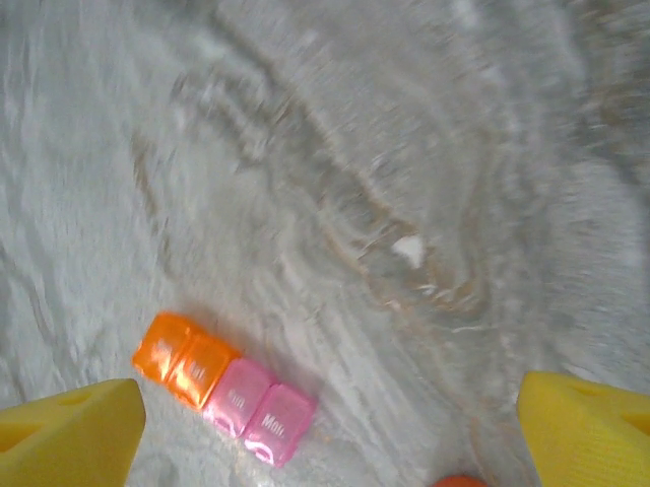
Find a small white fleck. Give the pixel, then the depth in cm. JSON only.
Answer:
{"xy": [409, 250], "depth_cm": 25.4}

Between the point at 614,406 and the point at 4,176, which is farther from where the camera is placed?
the point at 4,176

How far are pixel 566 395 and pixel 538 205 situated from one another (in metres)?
0.197

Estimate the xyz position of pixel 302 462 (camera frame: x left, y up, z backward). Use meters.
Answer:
(0.015, -0.132, -0.238)

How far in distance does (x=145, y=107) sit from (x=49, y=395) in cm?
22.7

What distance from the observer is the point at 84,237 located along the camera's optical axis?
11.70 inches

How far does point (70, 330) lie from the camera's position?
0.283m

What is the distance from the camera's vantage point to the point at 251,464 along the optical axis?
243 millimetres

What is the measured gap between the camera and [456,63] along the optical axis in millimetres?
275

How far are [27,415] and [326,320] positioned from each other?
19.0 centimetres

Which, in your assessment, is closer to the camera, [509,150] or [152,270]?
[509,150]

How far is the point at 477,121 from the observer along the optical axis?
26.4 centimetres

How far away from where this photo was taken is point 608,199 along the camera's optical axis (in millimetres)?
239

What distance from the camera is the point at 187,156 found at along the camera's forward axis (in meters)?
0.296

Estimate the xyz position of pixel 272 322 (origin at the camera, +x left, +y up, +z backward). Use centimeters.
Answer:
(3.5, -5.1, -25.9)

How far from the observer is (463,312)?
24.1 cm

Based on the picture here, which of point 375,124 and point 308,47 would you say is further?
point 308,47

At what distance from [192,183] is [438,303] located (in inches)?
7.56
